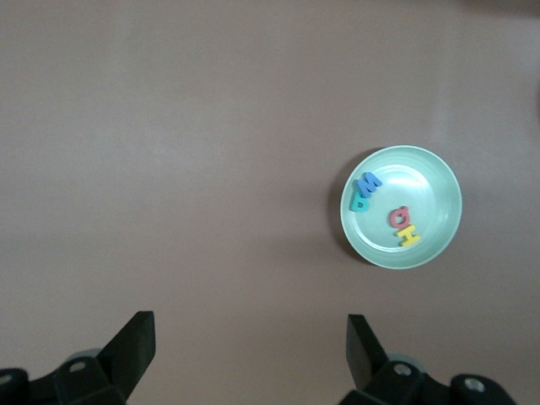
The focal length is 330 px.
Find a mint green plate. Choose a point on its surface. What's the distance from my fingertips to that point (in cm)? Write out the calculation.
Where the fingertips would meet: at (252, 329), depth ≈ 16.4 cm
Mint green plate: at (417, 179), depth ≈ 54.0 cm
Forward = object depth - fingertip depth = 54.0 - 16.4 = 37.6 cm
Right of the fingertips ≈ 25.0 cm
Down from the fingertips ≈ -10.7 cm
Distance = √(forward² + right² + down²) = √(37.6² + 25.0² + (-10.7)²) = 46.4 cm
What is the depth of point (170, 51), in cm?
50.0
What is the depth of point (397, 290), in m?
0.56
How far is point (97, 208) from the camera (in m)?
0.52
